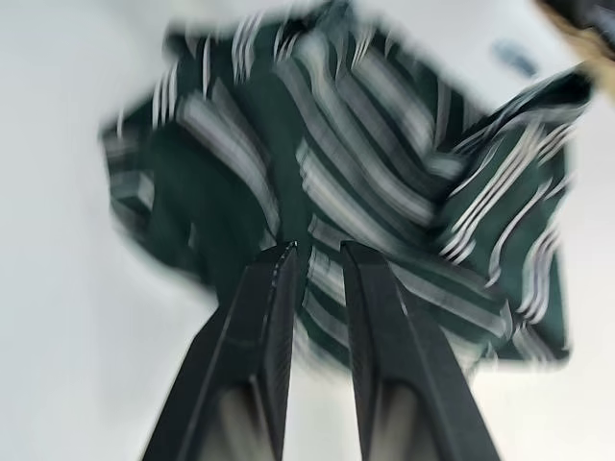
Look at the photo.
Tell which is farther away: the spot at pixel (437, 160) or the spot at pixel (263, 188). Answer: The spot at pixel (437, 160)
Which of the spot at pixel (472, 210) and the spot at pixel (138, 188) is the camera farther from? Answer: The spot at pixel (472, 210)
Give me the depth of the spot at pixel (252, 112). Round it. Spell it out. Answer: Seventeen centimetres
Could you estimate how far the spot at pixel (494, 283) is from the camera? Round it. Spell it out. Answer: Seventeen centimetres
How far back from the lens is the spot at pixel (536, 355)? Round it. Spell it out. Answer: Seventeen centimetres
